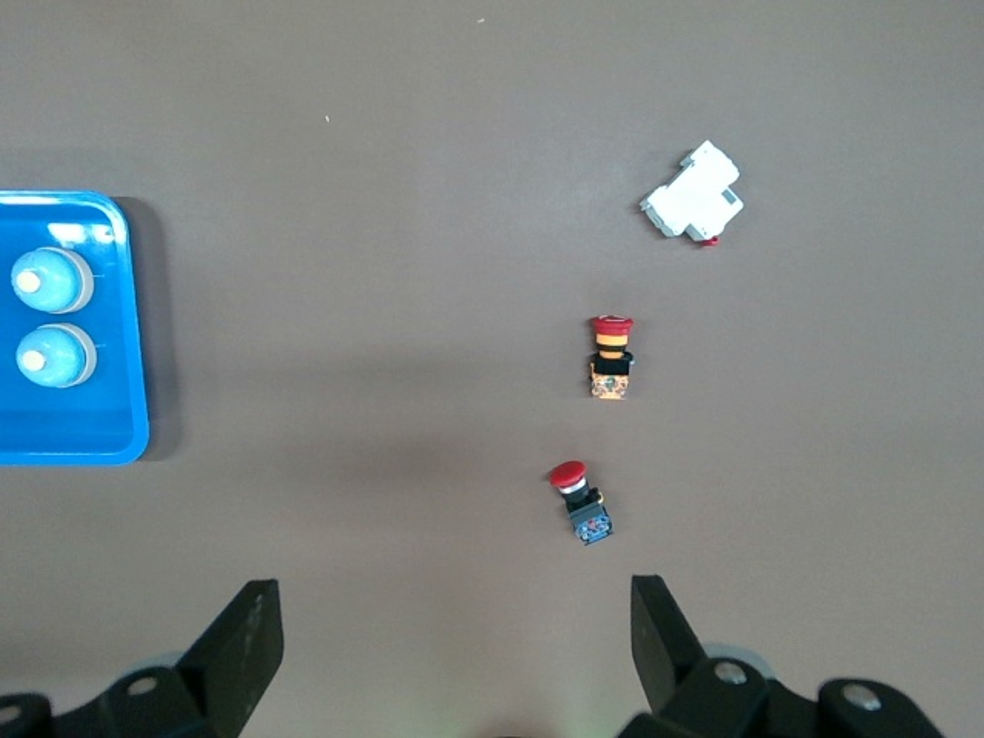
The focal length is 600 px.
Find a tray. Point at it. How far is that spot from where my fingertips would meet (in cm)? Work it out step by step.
Where the fingertips would meet: at (456, 588), depth: about 16.4 cm
Tray: at (94, 423), depth: about 60.8 cm
Forward = object depth - fingertip depth = 60.8 - 16.4 = 44.4 cm
Right of the fingertips: about -40.3 cm
Down from the fingertips: about -0.6 cm
Total distance = sqrt(forward^2 + right^2 + down^2) = sqrt(44.4^2 + (-40.3)^2 + (-0.6)^2) = 60.0 cm
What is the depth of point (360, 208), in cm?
56.9
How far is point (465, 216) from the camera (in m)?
0.57
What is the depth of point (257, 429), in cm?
60.8
